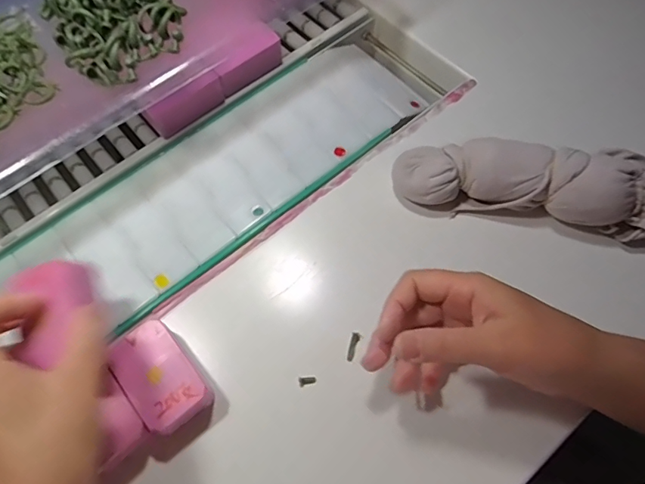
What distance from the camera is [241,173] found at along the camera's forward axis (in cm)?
41.1

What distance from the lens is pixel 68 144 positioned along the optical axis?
0.317 meters

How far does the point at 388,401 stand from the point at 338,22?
1.270ft

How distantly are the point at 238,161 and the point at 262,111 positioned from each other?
0.059 m

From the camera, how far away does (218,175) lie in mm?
409

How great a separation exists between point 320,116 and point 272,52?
8.6 cm

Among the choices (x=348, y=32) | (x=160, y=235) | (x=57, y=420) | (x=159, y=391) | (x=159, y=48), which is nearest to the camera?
(x=57, y=420)

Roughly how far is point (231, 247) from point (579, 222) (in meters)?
0.278

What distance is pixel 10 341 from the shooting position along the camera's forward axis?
0.287m

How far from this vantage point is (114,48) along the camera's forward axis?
1.079 feet

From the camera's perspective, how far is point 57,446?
222 millimetres

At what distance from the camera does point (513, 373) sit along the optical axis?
28.1 cm

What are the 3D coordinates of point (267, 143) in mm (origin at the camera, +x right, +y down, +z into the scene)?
(-51, -90, 425)

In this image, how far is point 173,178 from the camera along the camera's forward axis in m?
0.407

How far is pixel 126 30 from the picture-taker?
0.335 metres

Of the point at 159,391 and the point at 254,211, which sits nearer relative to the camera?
the point at 159,391

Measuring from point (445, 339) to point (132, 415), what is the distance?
207 millimetres

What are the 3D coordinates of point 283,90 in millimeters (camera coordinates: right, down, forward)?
(-38, -146, 449)

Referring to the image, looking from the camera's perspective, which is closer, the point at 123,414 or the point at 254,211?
the point at 123,414

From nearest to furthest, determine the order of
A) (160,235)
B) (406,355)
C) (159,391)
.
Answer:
(406,355) < (159,391) < (160,235)

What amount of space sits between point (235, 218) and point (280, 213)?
0.125 feet

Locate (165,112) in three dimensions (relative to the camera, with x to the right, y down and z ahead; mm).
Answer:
(-146, -120, 426)

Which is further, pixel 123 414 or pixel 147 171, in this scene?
pixel 147 171
